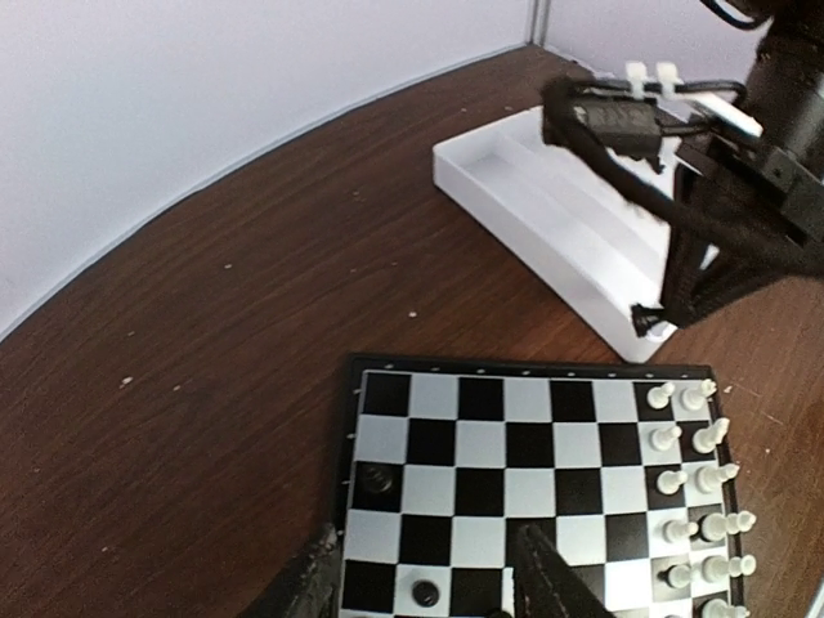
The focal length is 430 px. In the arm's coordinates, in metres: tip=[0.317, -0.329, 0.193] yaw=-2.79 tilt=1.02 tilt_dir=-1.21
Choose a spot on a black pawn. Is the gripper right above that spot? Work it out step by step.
Black pawn: pixel (425, 591)
Going straight down, the gripper lands at: (432, 567)
Gap right in the image ~ -0.004 m
Gap up in the image ~ -0.016 m
Image right, in the arm's axes = (cos(yaw), sin(yaw)) = (cos(-2.79), sin(-2.79)) = (-0.939, -0.344)
Image up, in the arm's axes = (-sin(yaw), cos(yaw)) = (0.344, -0.939)
Move = gap right * image right + gap up * image up = -0.004 * (-0.939, -0.344) + (-0.016) * (0.344, -0.939) = (-0.002, 0.016) m
Goal = tip + move = (0.317, -0.329) + (-0.002, 0.016) = (0.315, -0.313) m
Distance to move = sqrt((-0.002)**2 + 0.016**2) = 0.016 m
Lined up (within 0.02 m)? 0.016 < 0.02, so yes
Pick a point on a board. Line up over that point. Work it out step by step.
Board: pixel (482, 449)
Going straight down, the gripper lands at: (432, 567)
Gap right in the image ~ 0.031 m
Gap up in the image ~ 0.074 m
Image right, in the arm's axes = (cos(yaw), sin(yaw)) = (cos(-2.79), sin(-2.79)) = (-0.939, -0.344)
Image up, in the arm's axes = (-sin(yaw), cos(yaw)) = (0.344, -0.939)
Move = gap right * image right + gap up * image up = 0.031 * (-0.939, -0.344) + 0.074 * (0.344, -0.939) = (-0.004, -0.080) m
Goal = tip + move = (0.317, -0.329) + (-0.004, -0.080) = (0.313, -0.409) m
Distance to move = sqrt((-0.004)**2 + (-0.080)**2) = 0.080 m
Lined up before the move (within 0.02 m)? 0.080 >= 0.02, so no
